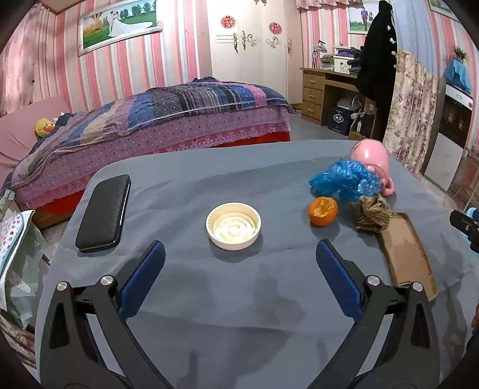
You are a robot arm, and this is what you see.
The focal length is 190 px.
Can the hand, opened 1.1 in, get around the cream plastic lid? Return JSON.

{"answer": false}

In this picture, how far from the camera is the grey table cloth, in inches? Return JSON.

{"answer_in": 5.3}

